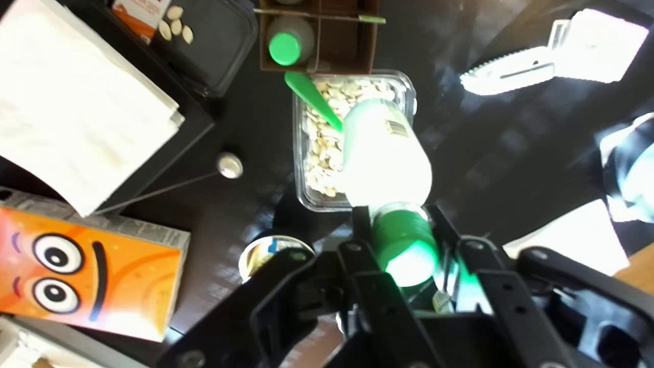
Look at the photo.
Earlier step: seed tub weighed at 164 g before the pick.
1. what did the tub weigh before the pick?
It weighed 164 g.
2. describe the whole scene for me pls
A dark tabletop is seen from above, with black gripper fingers coming in from the bottom around a white, green-capped bottle. A clear tub of pale seeds with a green utensil sits beneath the bottle, next to a brown compartmented holder. White papers and a bright orange box with a cartoon face are on the left, and more white items are on the right.
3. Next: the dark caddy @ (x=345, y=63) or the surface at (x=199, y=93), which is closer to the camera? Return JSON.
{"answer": "dark caddy @ (x=345, y=63)"}
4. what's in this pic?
A wrist-camera view of a black gripper at a white bottle with a green cap, over a dark table cluttered with a clear tub of seeds, papers and an orange cartoon-face box.
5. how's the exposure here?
Highlights blown out, dark areas very dark
